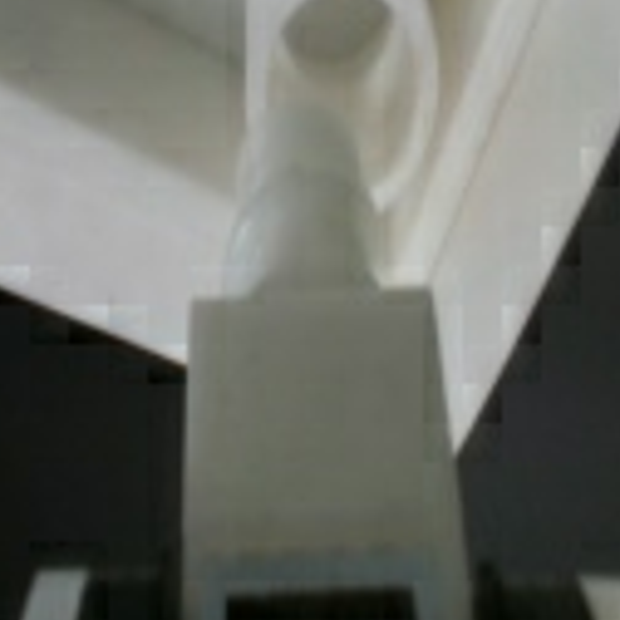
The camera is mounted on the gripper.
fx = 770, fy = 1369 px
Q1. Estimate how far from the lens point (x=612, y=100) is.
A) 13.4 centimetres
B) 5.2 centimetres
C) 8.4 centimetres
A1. A

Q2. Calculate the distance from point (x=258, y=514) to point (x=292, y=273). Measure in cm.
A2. 1.8 centimetres.

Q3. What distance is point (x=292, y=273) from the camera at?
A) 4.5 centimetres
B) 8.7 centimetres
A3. B

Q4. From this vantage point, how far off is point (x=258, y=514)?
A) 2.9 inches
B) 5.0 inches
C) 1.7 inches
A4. A

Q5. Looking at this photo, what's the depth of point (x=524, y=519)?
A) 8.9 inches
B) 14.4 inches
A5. A

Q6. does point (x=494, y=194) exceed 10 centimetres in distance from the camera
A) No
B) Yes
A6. B

